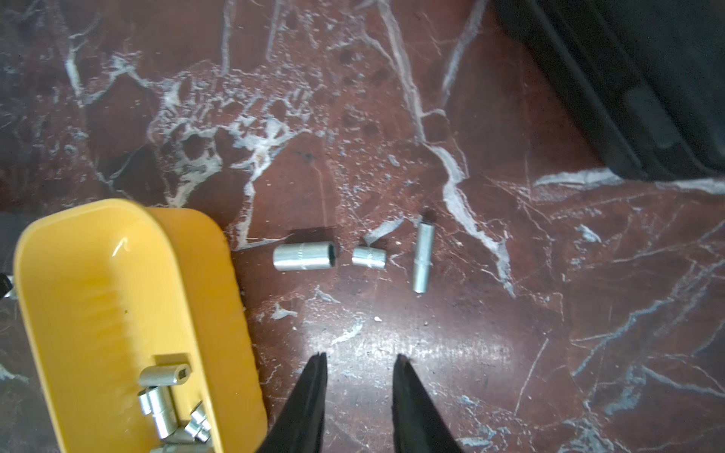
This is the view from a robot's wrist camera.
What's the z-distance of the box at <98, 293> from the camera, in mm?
Its depth is about 245 millimetres.
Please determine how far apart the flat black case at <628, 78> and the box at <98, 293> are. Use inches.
Estimated: 16.1 inches.
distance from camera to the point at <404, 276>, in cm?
Close to 19.8 centimetres.
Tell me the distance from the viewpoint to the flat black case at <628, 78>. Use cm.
Around 11.0 centimetres.
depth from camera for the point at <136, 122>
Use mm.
Maybe 241 millimetres.
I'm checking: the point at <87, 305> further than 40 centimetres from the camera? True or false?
false
